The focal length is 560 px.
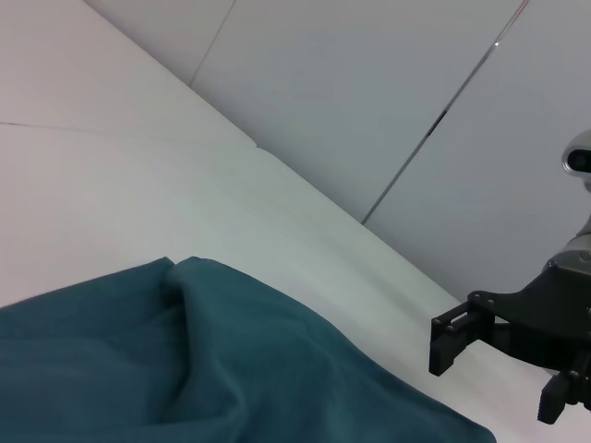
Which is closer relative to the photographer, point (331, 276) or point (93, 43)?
point (331, 276)

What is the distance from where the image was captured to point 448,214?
81.9 centimetres

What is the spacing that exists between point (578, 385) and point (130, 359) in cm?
25.3

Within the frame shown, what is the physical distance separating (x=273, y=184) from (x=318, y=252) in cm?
15.9

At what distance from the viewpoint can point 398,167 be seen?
0.841 m

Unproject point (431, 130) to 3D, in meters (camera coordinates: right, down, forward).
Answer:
(0.205, -0.137, 0.815)

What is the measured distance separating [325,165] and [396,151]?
114 mm

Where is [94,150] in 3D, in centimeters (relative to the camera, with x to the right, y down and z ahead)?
(-18.0, -6.9, 52.2)

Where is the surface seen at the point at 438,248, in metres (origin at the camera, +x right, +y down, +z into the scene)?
(0.218, 0.034, 0.830)

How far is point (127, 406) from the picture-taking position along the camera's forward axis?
285mm

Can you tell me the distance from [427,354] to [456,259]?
287mm

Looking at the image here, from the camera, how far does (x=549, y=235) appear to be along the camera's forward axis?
0.769 m

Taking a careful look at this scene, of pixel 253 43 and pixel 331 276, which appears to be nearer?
pixel 331 276

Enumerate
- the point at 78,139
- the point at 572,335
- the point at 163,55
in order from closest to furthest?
the point at 572,335 < the point at 78,139 < the point at 163,55

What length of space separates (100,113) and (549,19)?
1.895ft

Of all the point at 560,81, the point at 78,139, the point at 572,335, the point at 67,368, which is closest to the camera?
the point at 67,368

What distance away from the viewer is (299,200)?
2.488ft

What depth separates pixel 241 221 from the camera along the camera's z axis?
57.9cm

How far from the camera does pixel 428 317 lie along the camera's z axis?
0.663 metres

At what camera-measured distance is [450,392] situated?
0.531 meters

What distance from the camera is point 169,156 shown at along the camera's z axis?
0.622m

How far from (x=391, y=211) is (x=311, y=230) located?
8.38 inches

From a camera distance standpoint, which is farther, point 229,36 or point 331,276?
point 229,36
